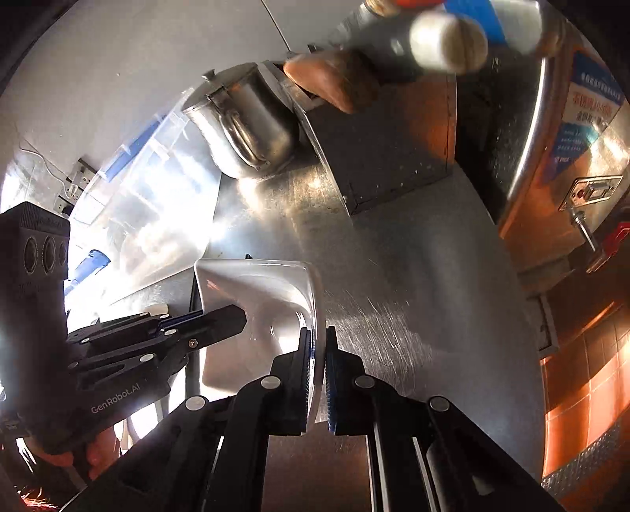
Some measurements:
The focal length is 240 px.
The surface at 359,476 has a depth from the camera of 13.2 cm.
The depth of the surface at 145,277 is 28.1 cm.
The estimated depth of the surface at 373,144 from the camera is 15.5 cm.
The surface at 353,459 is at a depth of 13.8 cm.
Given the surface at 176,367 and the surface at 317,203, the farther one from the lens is the surface at 317,203.
